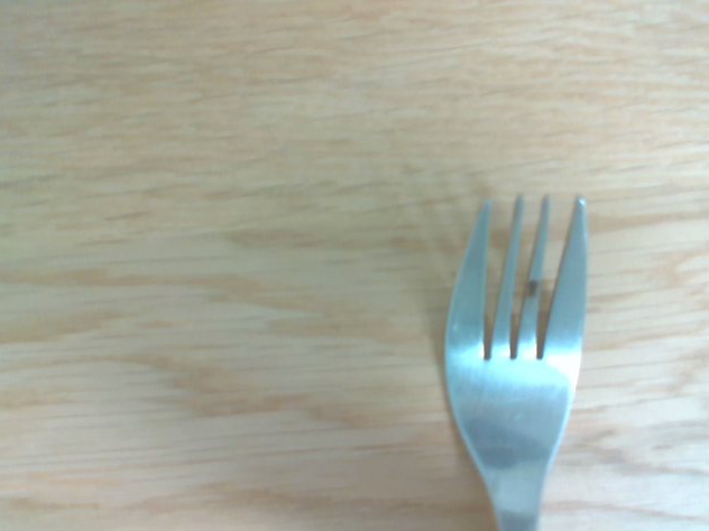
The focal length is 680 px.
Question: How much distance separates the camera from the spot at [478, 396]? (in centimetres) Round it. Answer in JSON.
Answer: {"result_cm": 14}

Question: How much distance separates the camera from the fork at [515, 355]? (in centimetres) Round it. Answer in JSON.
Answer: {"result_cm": 14}

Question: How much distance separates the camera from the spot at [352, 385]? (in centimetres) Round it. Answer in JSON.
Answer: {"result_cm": 15}

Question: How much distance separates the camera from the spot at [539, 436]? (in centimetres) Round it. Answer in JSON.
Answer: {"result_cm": 14}

